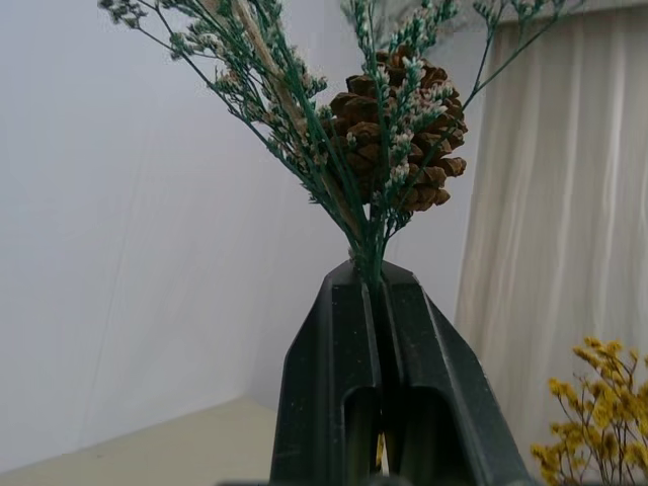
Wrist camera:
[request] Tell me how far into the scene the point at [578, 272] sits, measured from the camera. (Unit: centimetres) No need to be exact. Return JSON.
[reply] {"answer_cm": 110}
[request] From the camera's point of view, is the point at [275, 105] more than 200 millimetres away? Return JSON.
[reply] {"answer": false}
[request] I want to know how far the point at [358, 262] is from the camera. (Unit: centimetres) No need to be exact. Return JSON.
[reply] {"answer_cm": 9}
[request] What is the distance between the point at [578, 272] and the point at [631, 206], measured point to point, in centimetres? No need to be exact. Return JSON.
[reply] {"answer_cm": 22}
